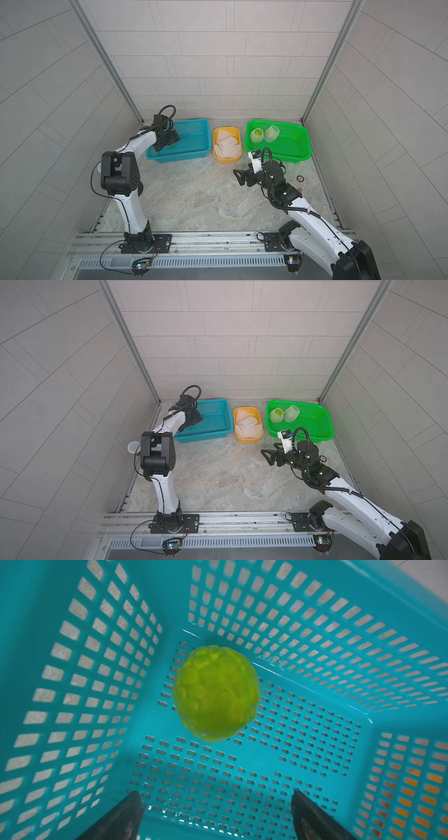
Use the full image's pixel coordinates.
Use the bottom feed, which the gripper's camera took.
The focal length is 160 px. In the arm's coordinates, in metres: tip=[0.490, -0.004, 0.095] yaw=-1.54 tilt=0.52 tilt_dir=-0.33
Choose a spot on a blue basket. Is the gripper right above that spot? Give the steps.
Blue basket: at (315, 674)
Where the gripper would land: (204, 759)
Offset right in the image ≈ 0.115 m
Offset up in the image ≈ 0.084 m
Image right, in the arm's axes = (cos(yaw), sin(yaw)) = (cos(-1.54), sin(-1.54)) = (0.031, -1.000)
Image up, in the arm's axes = (-sin(yaw), cos(yaw)) = (1.000, 0.031)
Move = offset right × image right + offset up × image up = 0.115 × (0.031, -1.000) + 0.084 × (1.000, 0.031) = (0.088, -0.112) m
Target = tip + move = (0.490, -0.004) + (0.088, -0.112) = (0.578, -0.116) m
Distance to move = √(0.088² + (-0.112)²) = 0.142 m
Lined up (within 0.02 m)? 0.142 ≥ 0.02, so no
